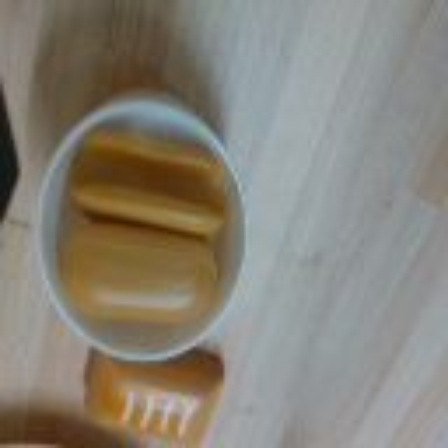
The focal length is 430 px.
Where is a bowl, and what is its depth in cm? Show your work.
Position in the image: (155, 113)
Opposite edges: (40, 225), (246, 225)
Apparent span = 246 - 40 = 206 px
Real span ≈ 11.1 cm
Depth = focal length * real span / apparent span = 430 * 11.1 / 206 = 23.2 cm
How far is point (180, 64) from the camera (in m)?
0.244
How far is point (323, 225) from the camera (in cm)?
29.4
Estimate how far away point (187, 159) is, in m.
0.247
